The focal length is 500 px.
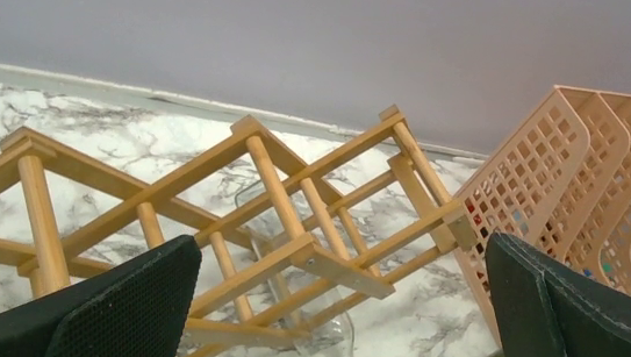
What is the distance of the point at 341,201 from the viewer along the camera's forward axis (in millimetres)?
581

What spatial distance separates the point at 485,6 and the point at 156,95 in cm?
46.5

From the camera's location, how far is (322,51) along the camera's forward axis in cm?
69.6

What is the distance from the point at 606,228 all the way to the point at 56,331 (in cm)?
75.4

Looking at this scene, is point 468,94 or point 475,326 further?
point 468,94

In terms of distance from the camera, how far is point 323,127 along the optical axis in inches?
31.45

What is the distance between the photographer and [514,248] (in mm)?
124

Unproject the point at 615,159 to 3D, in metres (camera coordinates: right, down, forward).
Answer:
(0.361, -0.023, 0.571)

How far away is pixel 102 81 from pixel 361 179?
378mm

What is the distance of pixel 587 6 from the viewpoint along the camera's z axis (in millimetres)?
674

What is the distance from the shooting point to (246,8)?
0.63m

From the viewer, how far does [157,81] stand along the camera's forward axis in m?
0.71

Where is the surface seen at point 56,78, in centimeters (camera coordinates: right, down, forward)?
(-32.7, -12.7, 67.2)

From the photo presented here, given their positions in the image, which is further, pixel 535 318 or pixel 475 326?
pixel 475 326

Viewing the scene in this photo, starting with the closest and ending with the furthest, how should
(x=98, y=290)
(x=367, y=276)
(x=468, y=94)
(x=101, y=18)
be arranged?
(x=98, y=290), (x=367, y=276), (x=101, y=18), (x=468, y=94)

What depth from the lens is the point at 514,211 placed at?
62.4 cm

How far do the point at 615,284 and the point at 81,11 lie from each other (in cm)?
83.5

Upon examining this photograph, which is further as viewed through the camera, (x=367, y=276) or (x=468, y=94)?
(x=468, y=94)

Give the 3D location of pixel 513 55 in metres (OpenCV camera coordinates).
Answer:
(0.299, -0.186, 0.734)

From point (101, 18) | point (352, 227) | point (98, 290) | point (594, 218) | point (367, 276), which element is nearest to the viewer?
point (98, 290)

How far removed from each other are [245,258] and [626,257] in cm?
57.6

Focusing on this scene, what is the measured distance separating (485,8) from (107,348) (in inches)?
26.74

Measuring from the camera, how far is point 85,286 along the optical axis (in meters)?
0.10
